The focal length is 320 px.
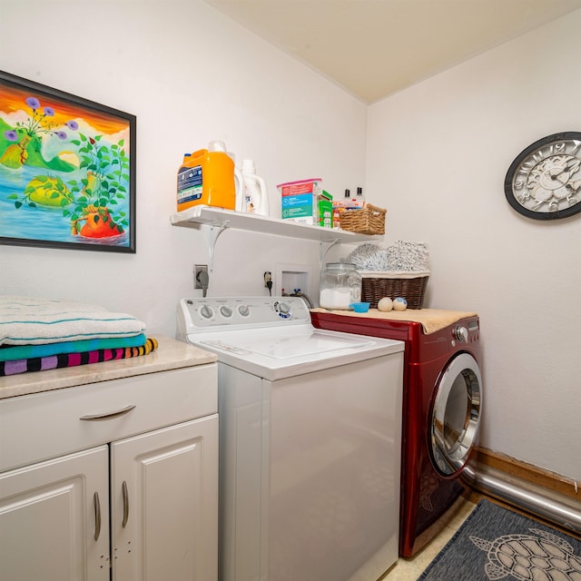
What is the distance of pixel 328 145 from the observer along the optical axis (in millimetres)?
2342

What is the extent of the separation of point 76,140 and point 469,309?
2278 mm

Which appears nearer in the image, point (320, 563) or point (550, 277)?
point (320, 563)

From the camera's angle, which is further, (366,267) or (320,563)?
(366,267)

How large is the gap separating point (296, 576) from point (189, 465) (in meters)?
0.49

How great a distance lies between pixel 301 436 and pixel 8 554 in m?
0.75

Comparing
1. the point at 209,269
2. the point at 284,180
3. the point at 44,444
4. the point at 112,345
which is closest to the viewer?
the point at 44,444

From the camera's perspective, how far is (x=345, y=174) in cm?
249

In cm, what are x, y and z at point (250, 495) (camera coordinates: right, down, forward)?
(-13, 64, 102)

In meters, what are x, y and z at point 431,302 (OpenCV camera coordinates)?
(0.99, 0.09, 2.28)

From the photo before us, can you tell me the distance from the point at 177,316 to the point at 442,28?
217 cm

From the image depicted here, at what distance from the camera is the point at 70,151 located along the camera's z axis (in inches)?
50.6

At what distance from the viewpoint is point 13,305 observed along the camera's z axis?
0.98m

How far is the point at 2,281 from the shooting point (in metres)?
1.17

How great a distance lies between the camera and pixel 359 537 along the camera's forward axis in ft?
4.00

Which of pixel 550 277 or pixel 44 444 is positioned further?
pixel 550 277

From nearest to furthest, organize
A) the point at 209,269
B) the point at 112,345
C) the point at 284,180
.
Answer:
1. the point at 112,345
2. the point at 209,269
3. the point at 284,180

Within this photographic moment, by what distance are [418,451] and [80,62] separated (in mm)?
2125

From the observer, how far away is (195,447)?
1.04m

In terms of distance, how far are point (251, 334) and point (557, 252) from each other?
1.70 meters

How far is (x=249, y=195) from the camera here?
1.58 meters

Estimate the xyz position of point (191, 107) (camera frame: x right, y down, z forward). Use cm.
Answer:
(-50, -93, 164)

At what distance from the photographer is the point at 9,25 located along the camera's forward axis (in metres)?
1.17
